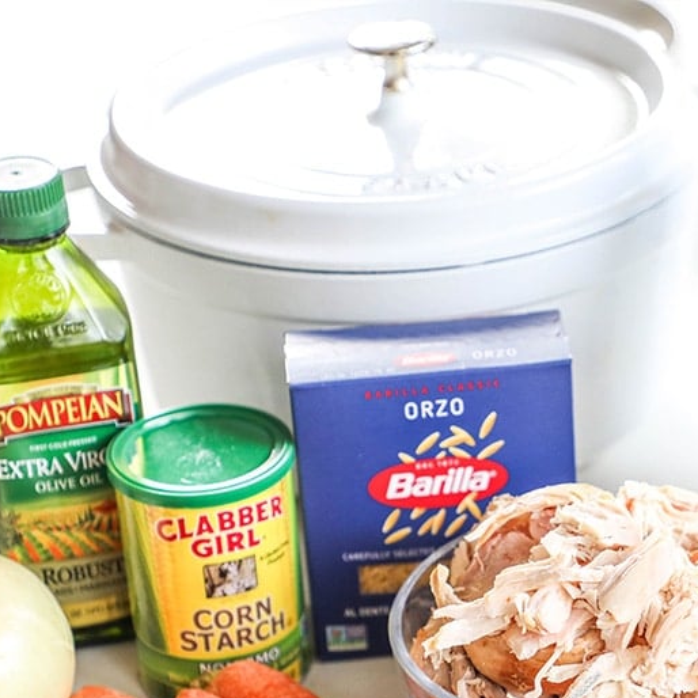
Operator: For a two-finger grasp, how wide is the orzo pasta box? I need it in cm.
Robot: 10.1
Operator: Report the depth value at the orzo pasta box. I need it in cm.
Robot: 110.0
